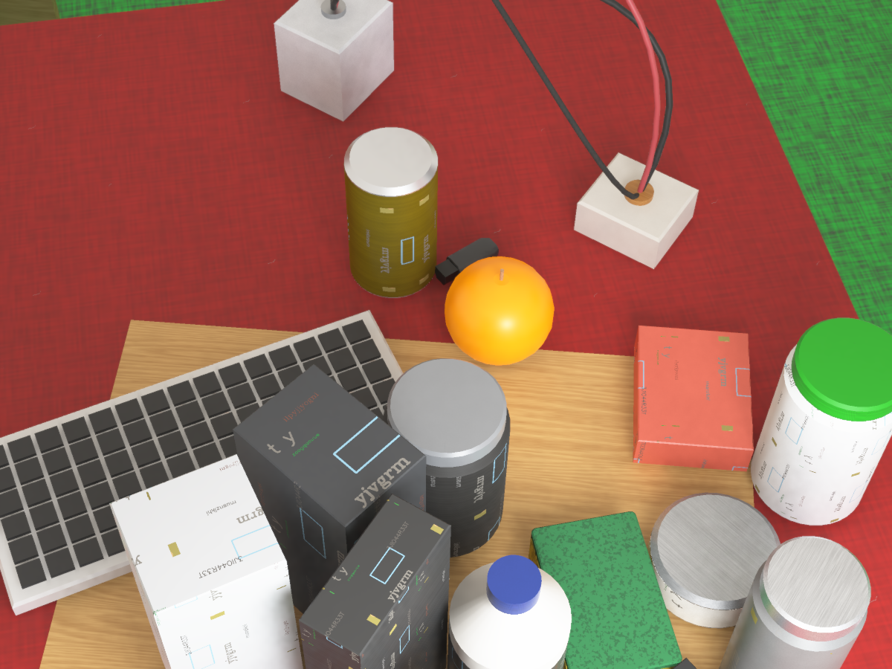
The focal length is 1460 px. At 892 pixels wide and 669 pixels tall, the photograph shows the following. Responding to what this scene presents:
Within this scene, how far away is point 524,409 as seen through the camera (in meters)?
1.04

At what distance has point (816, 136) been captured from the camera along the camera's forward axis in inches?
97.55

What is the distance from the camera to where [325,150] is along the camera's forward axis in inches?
47.01

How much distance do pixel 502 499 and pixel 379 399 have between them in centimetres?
12.6

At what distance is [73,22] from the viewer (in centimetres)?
128.2

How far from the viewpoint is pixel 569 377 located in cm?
106.2

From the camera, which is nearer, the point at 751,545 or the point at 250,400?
the point at 751,545

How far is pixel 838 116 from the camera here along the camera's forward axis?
98.71 inches

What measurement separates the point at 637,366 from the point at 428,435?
22.1 centimetres

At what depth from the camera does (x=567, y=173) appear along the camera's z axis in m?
1.18

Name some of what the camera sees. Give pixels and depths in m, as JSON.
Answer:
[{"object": "box", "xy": [210, 571], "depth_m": 0.746}]

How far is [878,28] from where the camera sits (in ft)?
8.67

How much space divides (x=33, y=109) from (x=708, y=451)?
626mm

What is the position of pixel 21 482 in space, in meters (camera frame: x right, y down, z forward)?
(-0.285, 0.100, 0.983)

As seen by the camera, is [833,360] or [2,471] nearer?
[833,360]

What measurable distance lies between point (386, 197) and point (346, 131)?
21.6cm

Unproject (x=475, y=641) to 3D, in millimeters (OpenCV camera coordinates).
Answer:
(16, 172, 819)
